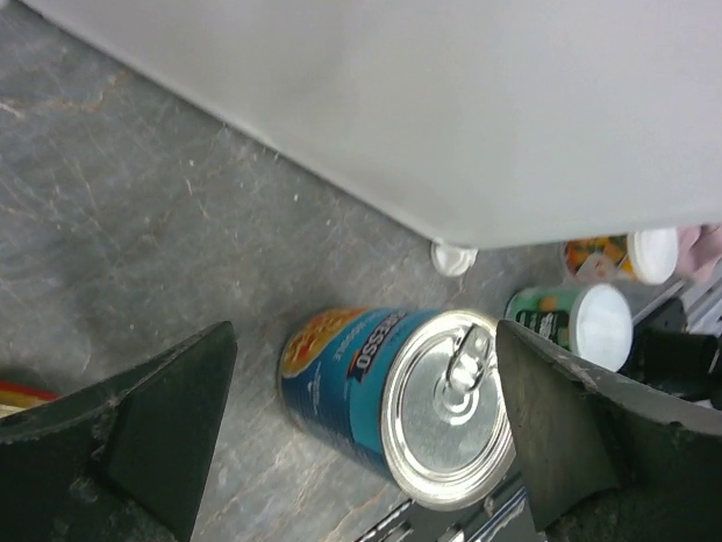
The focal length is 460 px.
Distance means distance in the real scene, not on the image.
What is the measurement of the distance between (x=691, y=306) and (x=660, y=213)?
0.443m

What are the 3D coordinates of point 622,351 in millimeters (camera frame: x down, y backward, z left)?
(61, -335, -197)

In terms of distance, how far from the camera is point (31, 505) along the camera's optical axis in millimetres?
66

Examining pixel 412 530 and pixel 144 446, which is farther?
pixel 412 530

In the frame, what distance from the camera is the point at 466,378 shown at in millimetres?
202

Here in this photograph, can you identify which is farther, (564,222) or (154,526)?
(564,222)

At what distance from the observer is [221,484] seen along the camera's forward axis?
0.813 feet

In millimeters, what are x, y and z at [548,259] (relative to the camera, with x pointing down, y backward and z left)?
(-10, -405, -169)

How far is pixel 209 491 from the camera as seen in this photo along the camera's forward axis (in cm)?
24.4

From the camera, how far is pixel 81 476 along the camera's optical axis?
7.6 centimetres

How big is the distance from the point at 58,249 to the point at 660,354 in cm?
50.5

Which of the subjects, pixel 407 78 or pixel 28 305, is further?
pixel 28 305

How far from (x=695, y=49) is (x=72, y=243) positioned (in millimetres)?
255

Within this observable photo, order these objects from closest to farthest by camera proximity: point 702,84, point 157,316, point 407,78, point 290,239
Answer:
1. point 702,84
2. point 407,78
3. point 157,316
4. point 290,239

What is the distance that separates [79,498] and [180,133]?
0.691ft

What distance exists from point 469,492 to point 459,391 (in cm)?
4.3

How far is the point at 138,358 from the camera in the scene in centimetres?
23.0

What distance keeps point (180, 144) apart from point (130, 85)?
3.7 centimetres

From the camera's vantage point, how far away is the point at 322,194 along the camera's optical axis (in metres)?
0.289

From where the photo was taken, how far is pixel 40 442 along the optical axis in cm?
6.7

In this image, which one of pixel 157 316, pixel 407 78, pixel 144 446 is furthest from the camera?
pixel 157 316

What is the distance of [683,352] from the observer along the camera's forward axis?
0.425 meters

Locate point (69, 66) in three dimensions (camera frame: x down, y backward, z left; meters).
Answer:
(-0.099, -0.221, 0.142)
